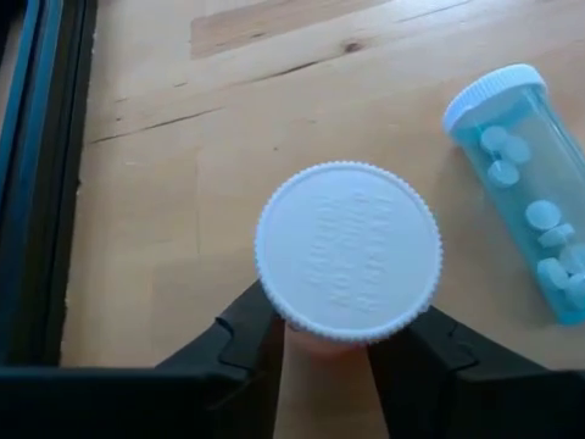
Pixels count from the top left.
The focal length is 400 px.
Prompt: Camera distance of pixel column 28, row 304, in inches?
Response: Roughly 4.9 in from the viewpoint.

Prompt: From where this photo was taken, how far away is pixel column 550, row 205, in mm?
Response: I'd estimate 103 mm.

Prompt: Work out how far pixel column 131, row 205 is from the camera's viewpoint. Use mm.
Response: Roughly 147 mm from the viewpoint.

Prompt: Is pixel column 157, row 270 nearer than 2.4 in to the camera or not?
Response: no

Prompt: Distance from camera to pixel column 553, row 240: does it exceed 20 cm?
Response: no

